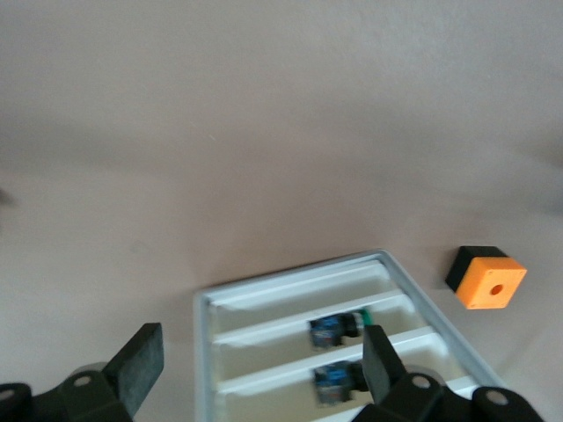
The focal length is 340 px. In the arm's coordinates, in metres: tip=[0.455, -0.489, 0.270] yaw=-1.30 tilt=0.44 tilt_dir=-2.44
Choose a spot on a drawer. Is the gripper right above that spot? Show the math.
Drawer: at (299, 288)
Where the gripper would land: (229, 161)
Error right in the picture ≈ 0.081 m
Error up in the picture ≈ -0.188 m
Picture right, in the arm's axes = (cos(yaw), sin(yaw)) = (cos(-1.30), sin(-1.30)) = (0.267, -0.964)
Picture up, in the arm's axes = (-sin(yaw), cos(yaw)) = (0.964, 0.267)
Move = error right × picture right + error up × picture up = 0.081 × (0.267, -0.964) + (-0.188) × (0.964, 0.267) = (-0.160, -0.128) m
Goal = tip + move = (0.455, -0.489) + (-0.160, -0.128) = (0.295, -0.617) m
Distance to move = √((-0.160)² + (-0.128)²) = 0.205 m
Lined up (within 0.02 m)? 0.205 ≥ 0.02, so no
